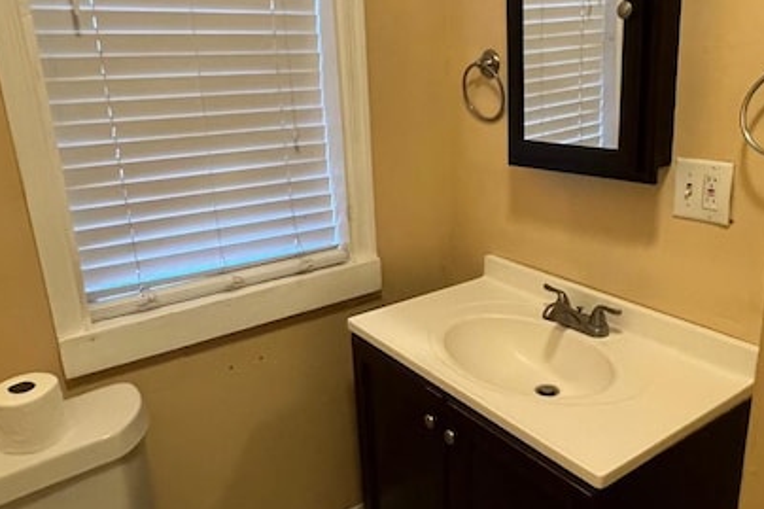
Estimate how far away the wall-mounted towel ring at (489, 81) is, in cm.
162.8
